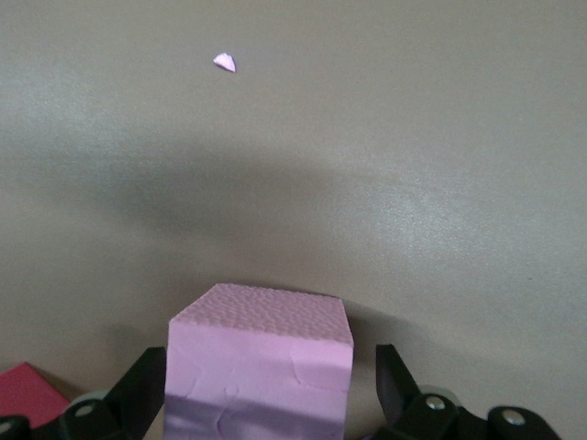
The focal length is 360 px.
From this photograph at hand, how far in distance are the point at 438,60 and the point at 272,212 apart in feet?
0.340

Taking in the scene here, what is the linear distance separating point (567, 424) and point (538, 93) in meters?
0.157

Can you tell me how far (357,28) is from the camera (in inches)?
6.38

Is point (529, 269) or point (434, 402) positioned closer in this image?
point (434, 402)

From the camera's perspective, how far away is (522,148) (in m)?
0.162

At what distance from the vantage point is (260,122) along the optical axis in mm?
166

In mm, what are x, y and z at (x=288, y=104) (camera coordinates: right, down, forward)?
(-3, -54, 165)

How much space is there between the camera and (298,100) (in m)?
0.165

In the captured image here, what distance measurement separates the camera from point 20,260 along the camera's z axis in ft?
0.577

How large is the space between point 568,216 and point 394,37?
11.5 centimetres

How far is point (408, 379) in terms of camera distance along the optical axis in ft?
0.391

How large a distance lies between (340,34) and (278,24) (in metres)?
0.029

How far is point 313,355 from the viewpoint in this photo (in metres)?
0.107

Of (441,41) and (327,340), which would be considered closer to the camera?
(327,340)

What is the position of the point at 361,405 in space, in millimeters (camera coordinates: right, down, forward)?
(32, 90, 173)

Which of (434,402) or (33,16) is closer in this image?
(434,402)

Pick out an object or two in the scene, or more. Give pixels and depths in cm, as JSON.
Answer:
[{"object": "small pink crumb", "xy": [225, 61], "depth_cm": 16.5}, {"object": "pink block", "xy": [261, 367], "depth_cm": 10.8}]

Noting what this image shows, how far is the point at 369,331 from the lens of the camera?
0.559 feet
